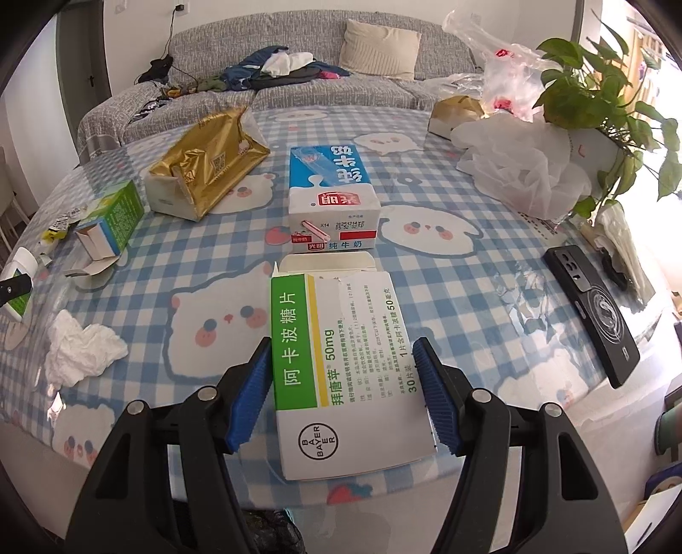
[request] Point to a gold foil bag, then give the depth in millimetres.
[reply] (209, 160), 231mm
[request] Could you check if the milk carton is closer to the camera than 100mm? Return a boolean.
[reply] False
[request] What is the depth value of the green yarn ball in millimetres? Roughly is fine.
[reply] Not found
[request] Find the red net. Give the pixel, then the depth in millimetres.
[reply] Not in frame
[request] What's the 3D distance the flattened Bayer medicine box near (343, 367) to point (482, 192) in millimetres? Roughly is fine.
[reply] 288
